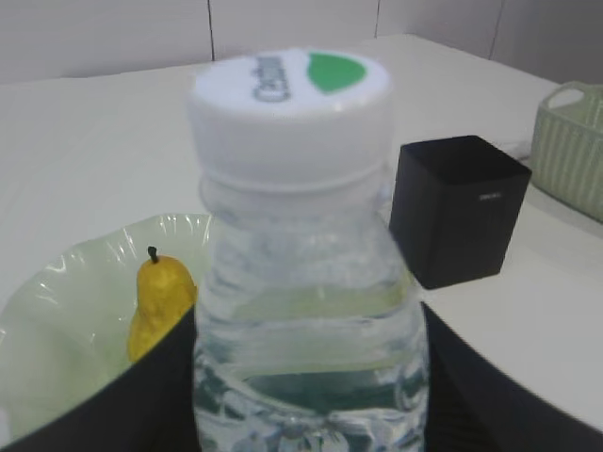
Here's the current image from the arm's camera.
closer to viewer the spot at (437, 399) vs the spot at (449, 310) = spot at (437, 399)
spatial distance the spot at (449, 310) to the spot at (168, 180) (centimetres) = 34
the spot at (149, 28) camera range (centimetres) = 86
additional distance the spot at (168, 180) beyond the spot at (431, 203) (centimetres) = 19
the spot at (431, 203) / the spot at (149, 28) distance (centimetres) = 72
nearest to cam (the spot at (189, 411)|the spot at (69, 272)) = spot at (189, 411)
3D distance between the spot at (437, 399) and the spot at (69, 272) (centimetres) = 31
